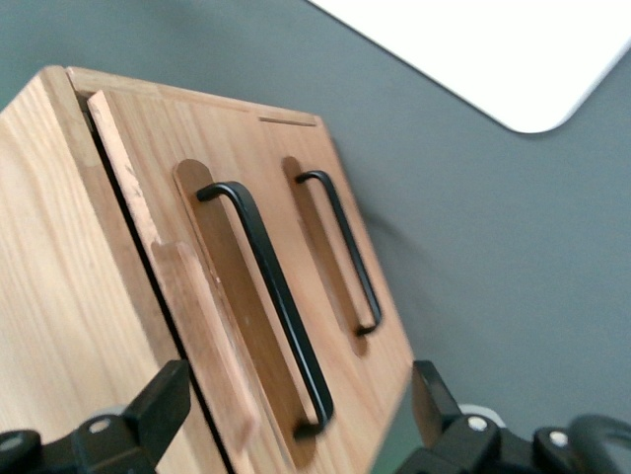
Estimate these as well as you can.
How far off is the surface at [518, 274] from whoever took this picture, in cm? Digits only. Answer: 41.8
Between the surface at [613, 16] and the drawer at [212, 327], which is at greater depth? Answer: surface at [613, 16]
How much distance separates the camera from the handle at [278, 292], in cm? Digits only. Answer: 22.5
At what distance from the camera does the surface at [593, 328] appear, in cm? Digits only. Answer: 39.6
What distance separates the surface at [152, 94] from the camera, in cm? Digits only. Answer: 23.2
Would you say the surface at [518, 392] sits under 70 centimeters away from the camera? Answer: Yep
